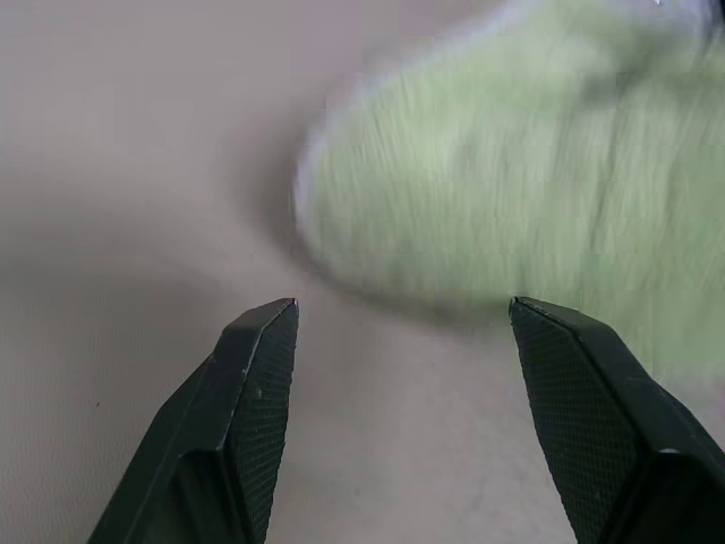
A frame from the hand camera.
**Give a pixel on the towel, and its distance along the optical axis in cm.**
<509, 193>, 10.8 cm

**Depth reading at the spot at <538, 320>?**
8.9 cm.

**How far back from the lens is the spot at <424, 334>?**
14.0 cm.

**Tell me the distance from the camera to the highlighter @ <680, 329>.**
Not found.

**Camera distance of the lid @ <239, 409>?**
Can't see any lid.

